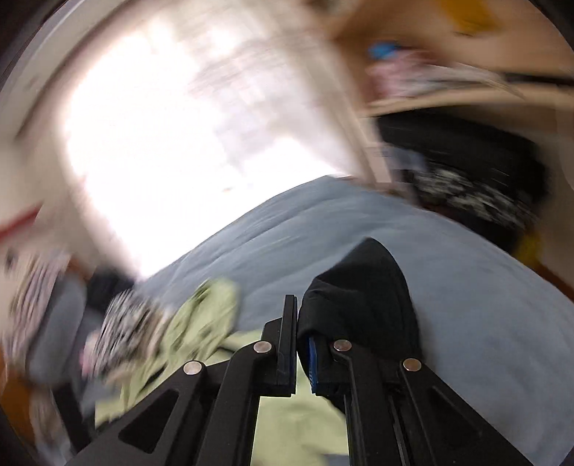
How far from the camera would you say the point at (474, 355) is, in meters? 0.161 m.
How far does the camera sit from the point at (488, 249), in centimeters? 26.6 cm.
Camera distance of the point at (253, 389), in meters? 0.059 m.
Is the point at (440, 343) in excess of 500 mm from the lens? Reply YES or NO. NO.
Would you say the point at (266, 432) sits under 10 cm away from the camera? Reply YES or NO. NO.
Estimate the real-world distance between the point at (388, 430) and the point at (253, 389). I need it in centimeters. 4.3 cm.
